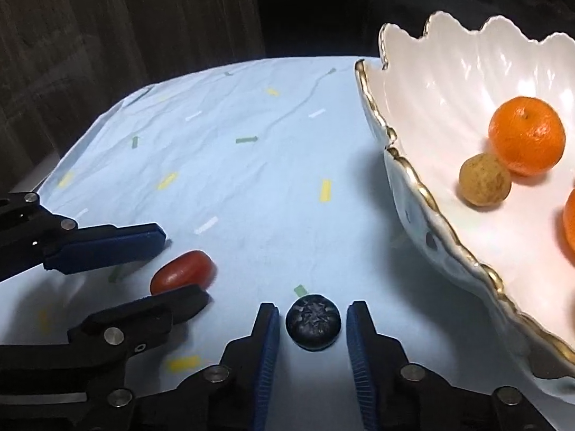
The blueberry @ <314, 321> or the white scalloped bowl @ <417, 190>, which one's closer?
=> white scalloped bowl
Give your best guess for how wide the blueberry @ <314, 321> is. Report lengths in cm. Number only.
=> 2.1
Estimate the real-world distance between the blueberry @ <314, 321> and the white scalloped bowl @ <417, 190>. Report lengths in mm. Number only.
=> 66
